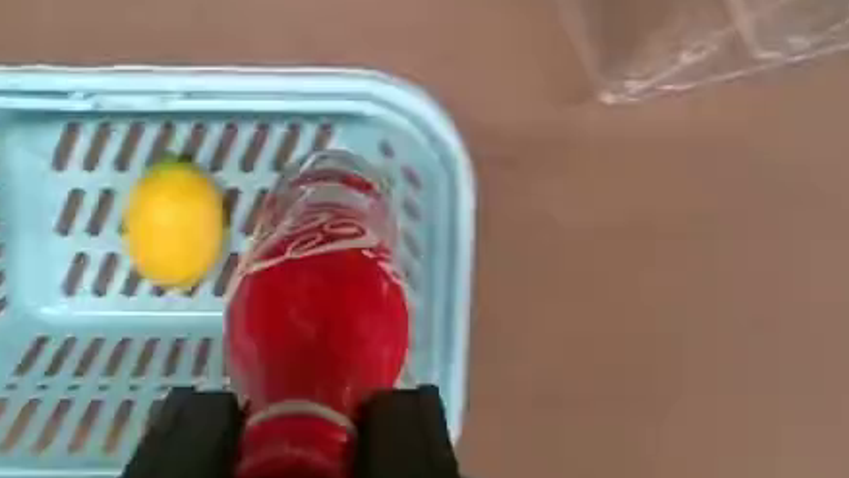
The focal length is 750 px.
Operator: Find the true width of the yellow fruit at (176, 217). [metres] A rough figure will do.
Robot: 0.06 metres.
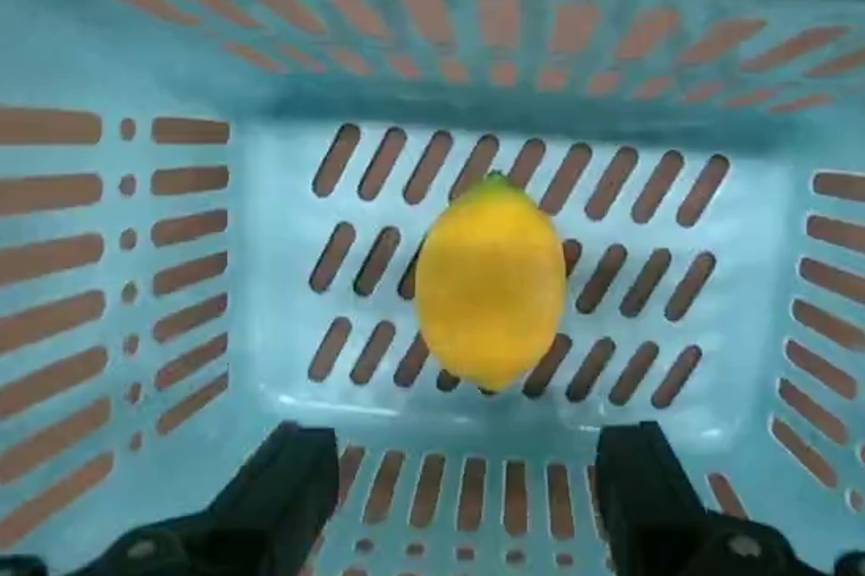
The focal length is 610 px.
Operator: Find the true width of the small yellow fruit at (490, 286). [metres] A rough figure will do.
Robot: 0.07 metres.
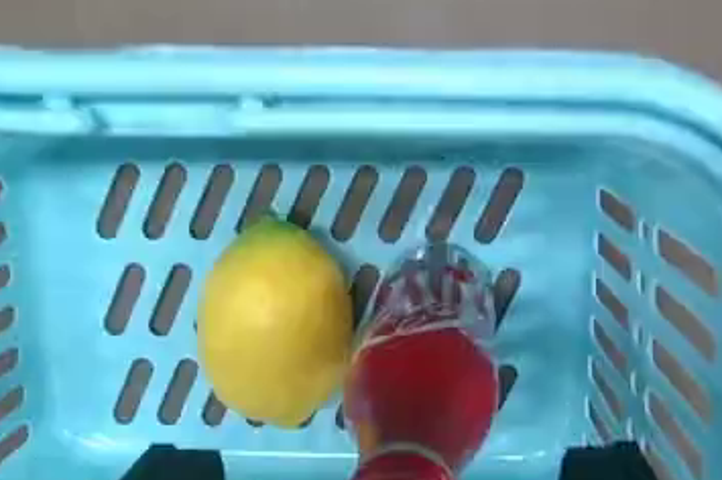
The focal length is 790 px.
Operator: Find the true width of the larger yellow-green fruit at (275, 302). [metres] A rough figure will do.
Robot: 0.06 metres.
